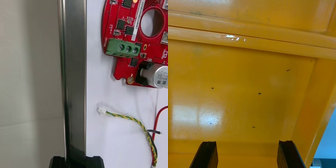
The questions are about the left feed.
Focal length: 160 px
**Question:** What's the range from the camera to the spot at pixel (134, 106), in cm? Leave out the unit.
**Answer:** 20.2

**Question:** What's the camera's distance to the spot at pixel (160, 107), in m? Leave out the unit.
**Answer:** 0.219

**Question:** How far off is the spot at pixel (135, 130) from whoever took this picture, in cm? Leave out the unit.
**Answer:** 21.6

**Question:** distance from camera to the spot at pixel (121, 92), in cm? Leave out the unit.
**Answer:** 18.8

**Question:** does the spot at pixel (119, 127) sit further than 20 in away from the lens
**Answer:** no

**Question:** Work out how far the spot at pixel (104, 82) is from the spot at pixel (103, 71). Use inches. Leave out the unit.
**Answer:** 0.5

